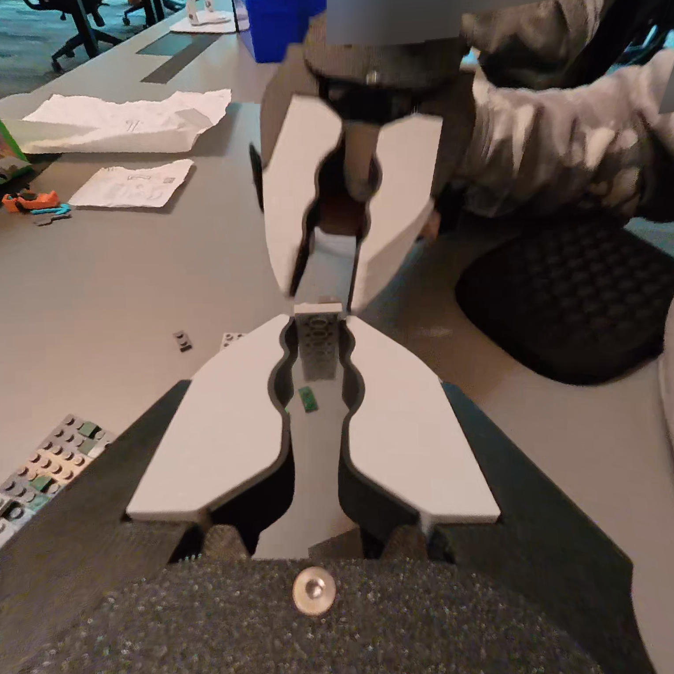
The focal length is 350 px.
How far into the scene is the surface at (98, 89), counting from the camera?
23.1 inches, roughly.
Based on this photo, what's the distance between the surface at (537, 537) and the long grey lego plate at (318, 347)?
It's about 3.5 inches.
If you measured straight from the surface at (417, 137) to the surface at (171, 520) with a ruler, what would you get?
It's about 6.5 inches.
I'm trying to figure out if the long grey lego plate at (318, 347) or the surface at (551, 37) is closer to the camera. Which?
The long grey lego plate at (318, 347) is the nearer one.
